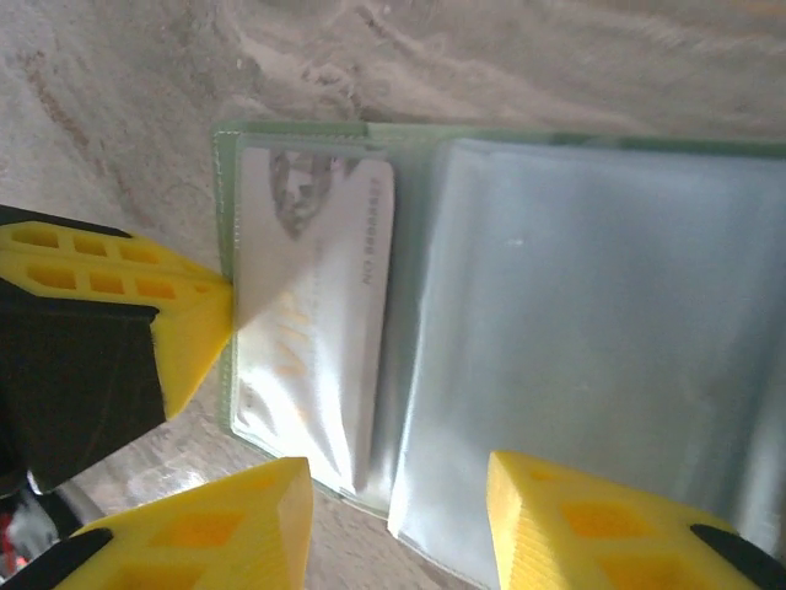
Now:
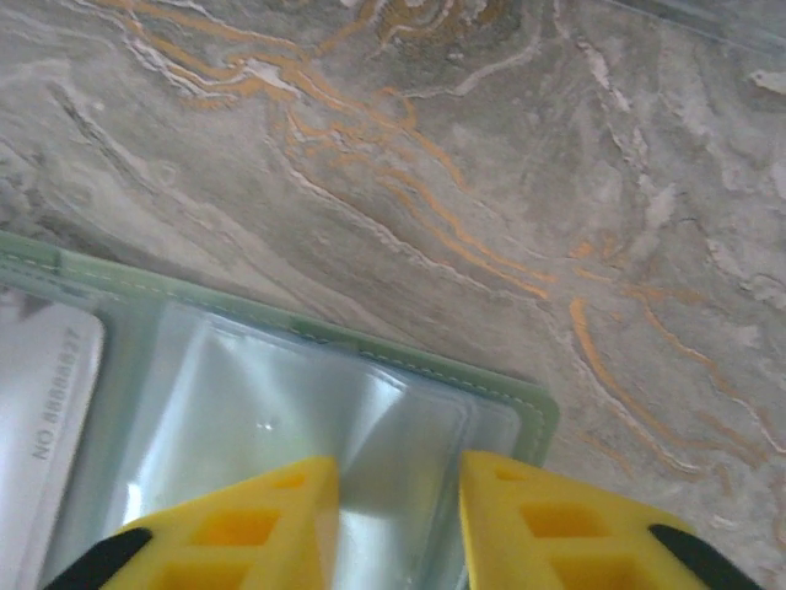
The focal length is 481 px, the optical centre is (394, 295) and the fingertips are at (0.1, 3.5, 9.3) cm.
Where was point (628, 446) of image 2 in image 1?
out of view
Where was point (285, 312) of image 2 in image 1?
[545, 132]
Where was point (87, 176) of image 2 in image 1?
[385, 70]
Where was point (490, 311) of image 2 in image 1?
out of view
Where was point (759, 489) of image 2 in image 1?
out of view
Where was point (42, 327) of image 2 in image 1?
[357, 181]
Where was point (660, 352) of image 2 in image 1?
out of view
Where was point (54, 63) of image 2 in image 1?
out of view
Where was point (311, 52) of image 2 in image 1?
out of view
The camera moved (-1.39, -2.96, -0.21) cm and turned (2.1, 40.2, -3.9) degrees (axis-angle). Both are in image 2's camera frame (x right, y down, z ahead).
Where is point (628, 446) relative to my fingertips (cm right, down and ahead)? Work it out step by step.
Same point in image 1: out of view, so can't triangulate
Depth by eye ~ 10.8 cm
Right of the camera = (x - centre x) * depth / focal length = (628 - 394) * 10.8 / 481 = 5.3 cm
Down from the camera = (y - centre y) * depth / focal length = (446 - 295) * 10.8 / 481 = 3.4 cm
Offset = (right, down, depth) - fingertips = (5.3, 3.4, 10.8) - (0.1, 3.5, 9.3) = (5.2, -0.1, 1.5) cm
Between the fingers? no
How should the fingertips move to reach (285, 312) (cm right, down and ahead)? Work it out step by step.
Same point in image 1: (545, 132)
Lens distortion: small
Without the rotation = (545, 132) rotated by (-2.1, -40.2, 3.9) degrees = (204, 147)
Disparity in y = 147 - 312 = -165 px
Pixels from centre = 147 - 295 = -148 px
Depth = (focal length * move down - pixels from centre * move ahead) / disparity = (481 * (-2.96) - (-148) * (-0.21)) / (-165) = (-1423.76 - 31.08) / (-165) = -1454.84 / (-165) = 8.8 cm
Right of the camera = (x - centre x) * depth / focal length = (285 - 394) * 8.8 / 481 = -2.0 cm
Down from the camera = (y - centre y) * depth / focal length = (312 - 295) * 8.8 / 481 = 0.3 cm
Offset = (right, down, depth) - fingertips = (-2.0, 0.3, 8.8) - (0.1, 3.5, 9.3) = (-2.1, -3.2, -0.5) cm
Between the fingers? no
